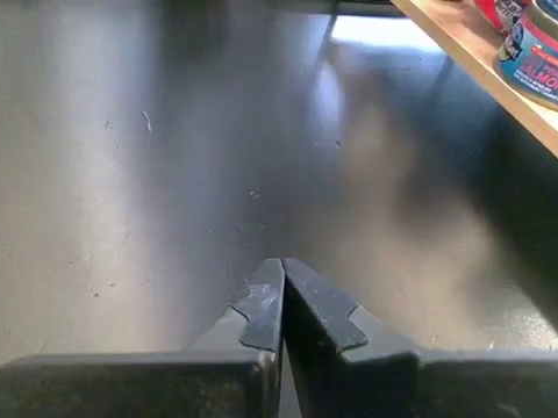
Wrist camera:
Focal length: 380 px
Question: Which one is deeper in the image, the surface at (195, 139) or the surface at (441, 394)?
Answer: The surface at (195, 139).

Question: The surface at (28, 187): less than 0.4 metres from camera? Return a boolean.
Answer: True

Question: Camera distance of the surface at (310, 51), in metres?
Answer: Approximately 0.336 metres.

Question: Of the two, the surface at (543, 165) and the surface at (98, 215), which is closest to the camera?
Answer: The surface at (98, 215).

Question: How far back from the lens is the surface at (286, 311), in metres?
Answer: Approximately 0.087 metres.

